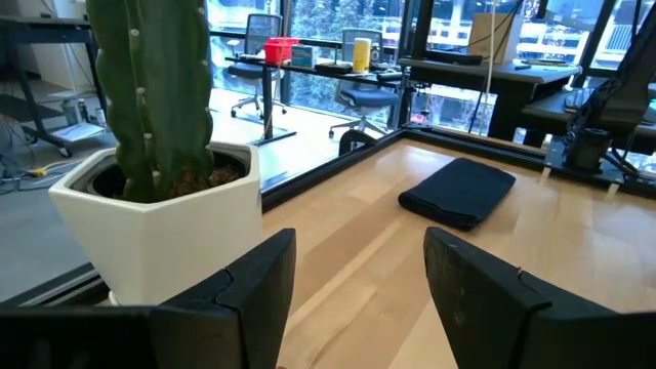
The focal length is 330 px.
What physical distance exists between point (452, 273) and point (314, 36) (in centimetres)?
379.2

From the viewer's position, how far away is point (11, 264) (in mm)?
1494

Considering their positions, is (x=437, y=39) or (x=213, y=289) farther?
(x=437, y=39)

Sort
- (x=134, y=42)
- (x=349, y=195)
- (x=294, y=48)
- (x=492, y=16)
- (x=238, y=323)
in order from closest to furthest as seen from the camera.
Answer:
(x=238, y=323), (x=134, y=42), (x=349, y=195), (x=492, y=16), (x=294, y=48)

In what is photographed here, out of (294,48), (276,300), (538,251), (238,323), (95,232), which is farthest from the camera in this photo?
(294,48)

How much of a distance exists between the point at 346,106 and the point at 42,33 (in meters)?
2.48

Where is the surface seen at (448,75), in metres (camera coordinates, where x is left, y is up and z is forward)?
(-0.372, 0.354, 1.045)

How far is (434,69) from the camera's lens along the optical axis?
1.07 m

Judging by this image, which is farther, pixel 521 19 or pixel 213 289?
pixel 521 19

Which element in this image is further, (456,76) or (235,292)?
(456,76)

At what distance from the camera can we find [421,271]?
37.3 centimetres

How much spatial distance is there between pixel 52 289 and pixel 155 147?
192 mm

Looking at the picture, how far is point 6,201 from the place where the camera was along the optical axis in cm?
196.3

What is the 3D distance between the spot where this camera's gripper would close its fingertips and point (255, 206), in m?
0.17

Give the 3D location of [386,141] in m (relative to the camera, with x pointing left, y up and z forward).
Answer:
(-0.123, 0.100, 0.732)

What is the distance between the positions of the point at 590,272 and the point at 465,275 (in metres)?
0.43

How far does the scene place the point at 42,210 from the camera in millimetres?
1901

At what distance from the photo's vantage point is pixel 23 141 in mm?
2747

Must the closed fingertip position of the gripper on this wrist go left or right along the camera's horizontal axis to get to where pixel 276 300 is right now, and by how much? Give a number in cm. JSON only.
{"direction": "left", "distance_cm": 2.4}

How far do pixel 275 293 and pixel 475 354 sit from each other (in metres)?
0.05

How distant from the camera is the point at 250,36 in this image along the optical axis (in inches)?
131.96

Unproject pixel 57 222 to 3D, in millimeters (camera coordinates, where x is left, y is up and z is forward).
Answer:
(1499, -195, 1801)

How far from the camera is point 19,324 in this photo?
35 millimetres

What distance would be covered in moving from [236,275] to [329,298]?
0.886 ft

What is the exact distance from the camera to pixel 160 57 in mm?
199

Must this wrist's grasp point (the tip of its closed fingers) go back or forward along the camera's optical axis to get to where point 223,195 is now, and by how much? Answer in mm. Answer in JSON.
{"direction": "forward", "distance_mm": 121}

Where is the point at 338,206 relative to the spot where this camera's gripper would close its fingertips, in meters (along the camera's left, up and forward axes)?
(-0.001, -0.009, 0.379)
